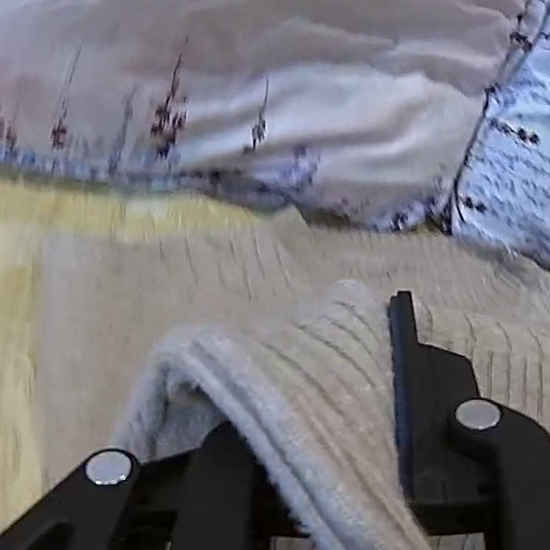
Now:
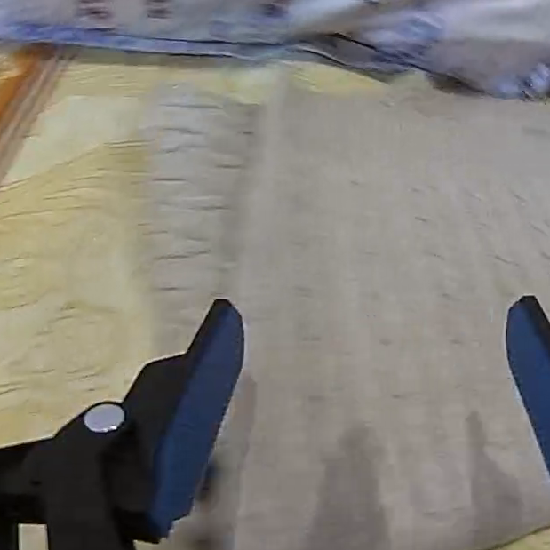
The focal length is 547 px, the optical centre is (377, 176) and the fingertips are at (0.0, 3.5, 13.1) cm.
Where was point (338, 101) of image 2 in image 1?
[211, 240]
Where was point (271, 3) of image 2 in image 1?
[158, 144]
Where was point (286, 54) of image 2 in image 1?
[172, 188]
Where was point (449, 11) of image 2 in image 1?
[323, 157]
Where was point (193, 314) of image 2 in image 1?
[72, 437]
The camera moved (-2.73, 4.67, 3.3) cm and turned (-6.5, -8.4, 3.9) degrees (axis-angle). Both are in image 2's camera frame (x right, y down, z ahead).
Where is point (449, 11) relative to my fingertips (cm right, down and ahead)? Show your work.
In image 1: (323, 157)
Lens distortion: too large to triangulate
Depth by eye ≈ 31.0 cm
Right of the camera ≈ 4.2 cm
Down from the camera ≈ -9.7 cm
Offset = (right, down, depth) − fingertips = (4.2, -9.7, 31.0) − (0.0, 3.5, 13.1) = (4.2, -13.2, 17.9) cm
Between the fingers? no
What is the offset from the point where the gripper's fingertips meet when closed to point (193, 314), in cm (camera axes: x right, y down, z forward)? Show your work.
In image 1: (72, 437)
Lens distortion: too large to triangulate
Depth by eye ≈ 17.4 cm
Right of the camera ≈ -6.3 cm
Down from the camera ≈ 4.7 cm
Offset = (right, down, depth) − fingertips = (-6.3, 4.7, 17.4) − (0.0, 3.5, 13.1) = (-6.3, 1.2, 4.3) cm
Between the fingers? no
